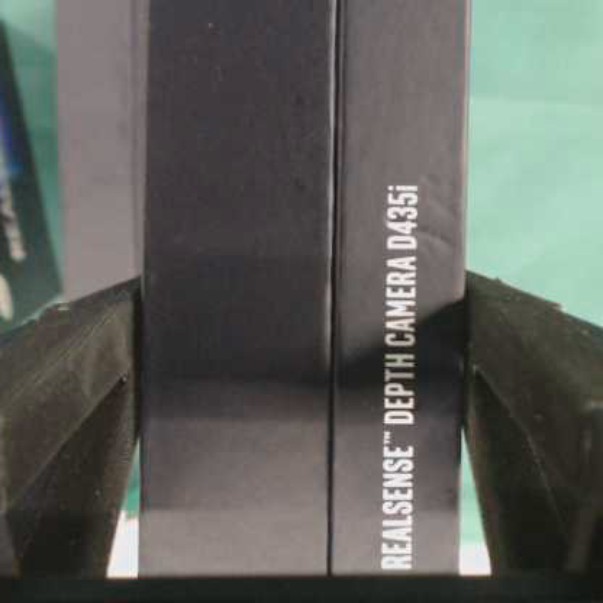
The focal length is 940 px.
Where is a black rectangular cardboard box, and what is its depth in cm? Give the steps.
Position in the image: (236, 277)
Edges: (145, 239), (332, 242)
Size in the image = sqrt((332 - 145)**2 + (242 - 239)**2) = 187 px
Physical size ~ 2.6 cm
Distance = focal length * physical size / size in the image = 940 * 2.6 / 187 = 13.1 cm
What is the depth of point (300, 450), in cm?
12.8
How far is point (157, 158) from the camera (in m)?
0.128
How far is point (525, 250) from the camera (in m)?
0.465
